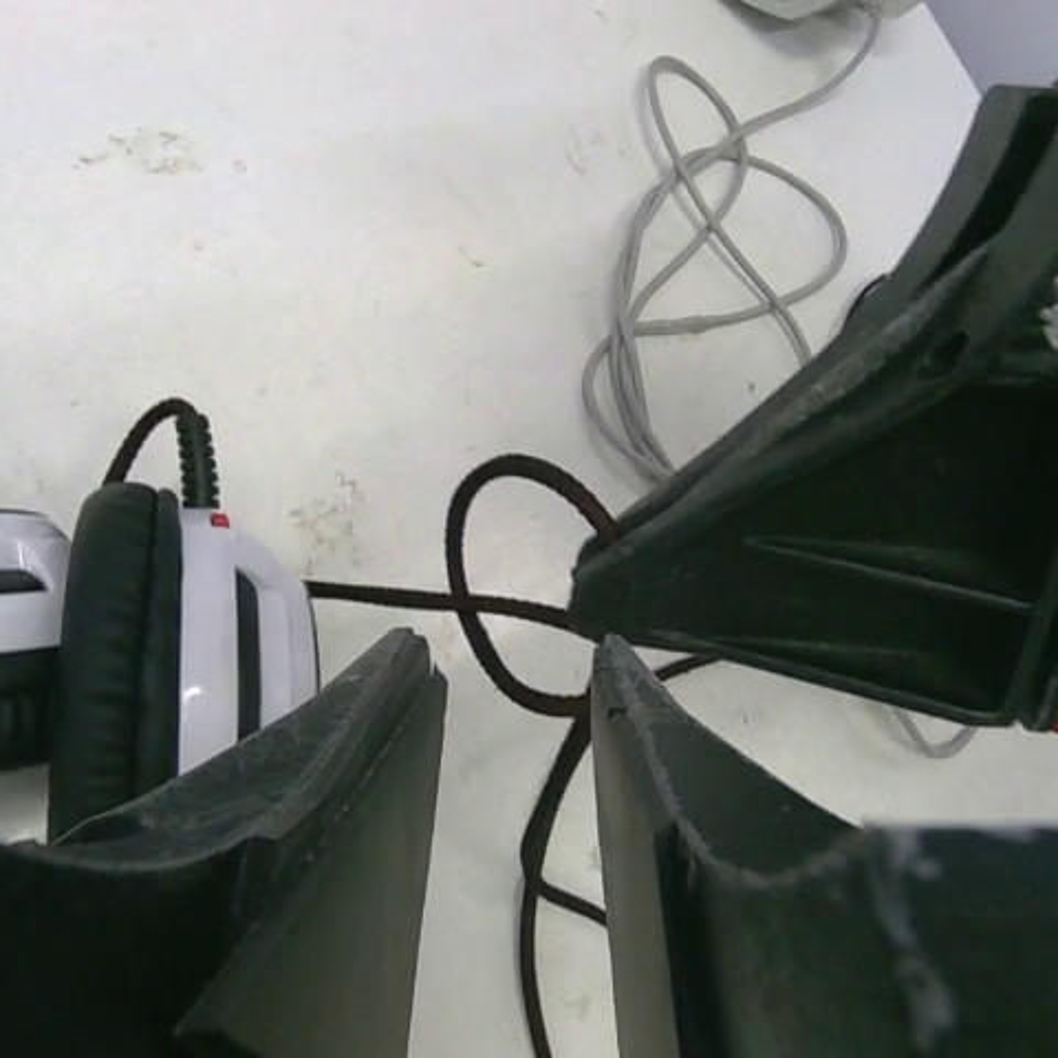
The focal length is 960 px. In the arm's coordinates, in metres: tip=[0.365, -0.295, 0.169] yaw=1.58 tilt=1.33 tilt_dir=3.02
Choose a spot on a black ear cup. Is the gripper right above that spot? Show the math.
Black ear cup: pixel (122, 622)
Where the gripper would land: (279, 785)
Error right in the image ≈ -0.054 m
Error up in the image ≈ 0.012 m
Image right, in the arm's axes = (cos(yaw), sin(yaw)) = (cos(1.58), sin(1.58)) = (-0.009, 1.000)
Image up, in the arm's axes = (-sin(yaw), cos(yaw)) = (-1.000, -0.009)
Move = error right × image right + error up × image up = -0.054 × (-0.009, 1.000) + 0.012 × (-1.000, -0.009) = (-0.012, -0.054) m
Goal = tip + move = (0.365, -0.295) + (-0.012, -0.054) = (0.353, -0.349) m
Length of the move = √((-0.012)² + (-0.054)²) = 0.055 m
Lined up (within 0.02 m)? 0.055 ≥ 0.02, so no
